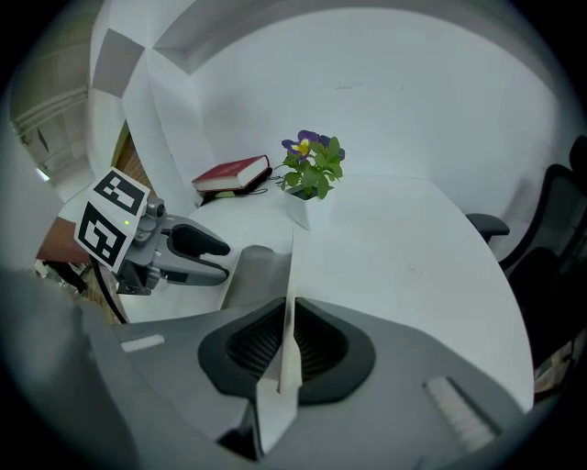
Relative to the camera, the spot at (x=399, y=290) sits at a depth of 13.3 centimetres.
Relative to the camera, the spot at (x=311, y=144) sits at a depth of 17.3 centimetres.
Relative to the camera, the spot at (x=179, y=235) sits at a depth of 17.1 centimetres.
